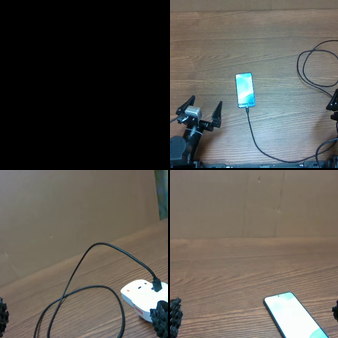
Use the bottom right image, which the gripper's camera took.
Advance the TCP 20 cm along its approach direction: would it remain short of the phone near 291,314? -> No
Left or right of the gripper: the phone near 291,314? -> Right
